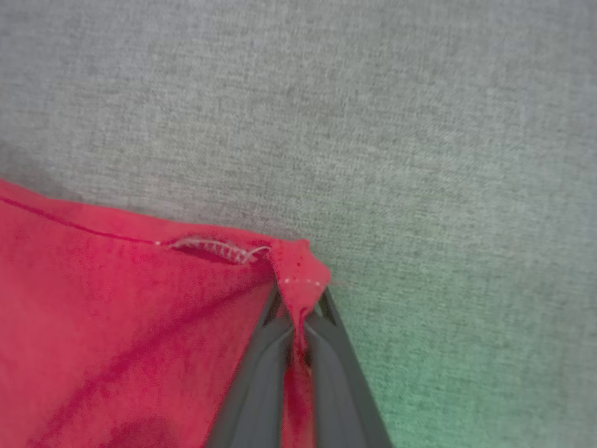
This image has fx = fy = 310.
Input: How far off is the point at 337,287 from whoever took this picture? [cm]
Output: About 9.6 centimetres
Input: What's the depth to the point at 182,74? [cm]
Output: About 10.9 centimetres
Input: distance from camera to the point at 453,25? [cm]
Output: About 10.5 centimetres
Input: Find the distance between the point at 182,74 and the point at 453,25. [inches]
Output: About 3.6 inches
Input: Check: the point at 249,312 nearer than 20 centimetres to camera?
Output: Yes
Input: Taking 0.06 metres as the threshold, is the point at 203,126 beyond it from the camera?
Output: Yes
